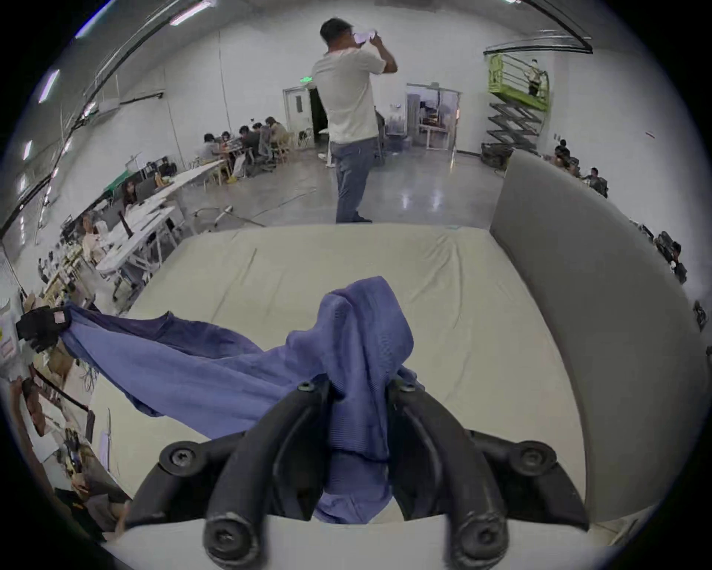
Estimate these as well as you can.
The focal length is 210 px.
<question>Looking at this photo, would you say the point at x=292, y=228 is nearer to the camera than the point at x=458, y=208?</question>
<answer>Yes</answer>
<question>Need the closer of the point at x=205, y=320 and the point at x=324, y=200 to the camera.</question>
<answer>The point at x=205, y=320</answer>
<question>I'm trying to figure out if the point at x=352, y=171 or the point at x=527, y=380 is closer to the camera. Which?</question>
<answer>The point at x=527, y=380</answer>
